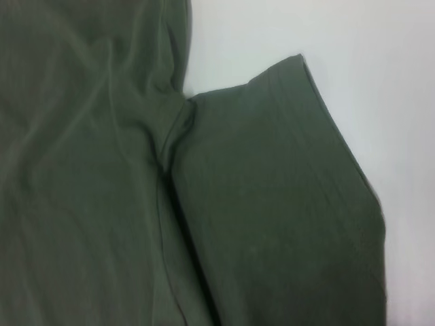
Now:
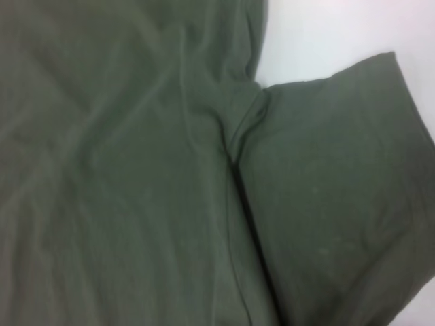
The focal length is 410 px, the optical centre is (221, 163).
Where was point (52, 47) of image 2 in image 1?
out of view
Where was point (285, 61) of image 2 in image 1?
[208, 70]
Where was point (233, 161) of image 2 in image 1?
[165, 171]
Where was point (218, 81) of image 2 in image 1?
[145, 93]
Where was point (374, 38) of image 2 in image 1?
[287, 43]
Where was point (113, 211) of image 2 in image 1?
[54, 229]
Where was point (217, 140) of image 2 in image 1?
[148, 151]
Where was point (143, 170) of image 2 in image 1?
[80, 186]
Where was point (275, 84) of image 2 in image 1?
[200, 93]
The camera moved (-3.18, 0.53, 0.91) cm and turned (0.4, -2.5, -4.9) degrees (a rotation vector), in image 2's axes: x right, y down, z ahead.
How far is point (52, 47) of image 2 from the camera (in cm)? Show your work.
Match in image 1: out of view, so can't triangulate
Estimated depth ≈ 34.4 cm
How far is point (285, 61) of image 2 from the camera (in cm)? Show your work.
Match in image 1: (208, 70)
Lens distortion: small
Without the rotation = (208, 70) rotated by (-0.4, 2.5, 4.9) degrees = (234, 73)
Parallax in x = 234 - 285 = -51 px
Pixels from centre = 234 - 221 = 13 px
Depth = (focal length * move right - pixels from centre * move ahead) / parallax = (410 * (-3.18) - 13 * 0.91) / (-51) = (-1303.8 - 11.83) / (-51) = -1315.63 / (-51) = 25.8 cm
